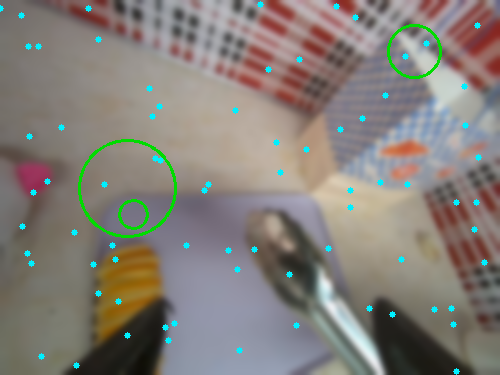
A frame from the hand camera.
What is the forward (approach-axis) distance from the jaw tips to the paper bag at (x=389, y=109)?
Around 287mm to go.

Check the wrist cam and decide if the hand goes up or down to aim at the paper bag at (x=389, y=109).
Move up in the image.

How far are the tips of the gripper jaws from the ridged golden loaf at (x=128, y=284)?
approx 213mm

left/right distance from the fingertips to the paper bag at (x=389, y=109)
For the paper bag at (x=389, y=109): 191mm right.

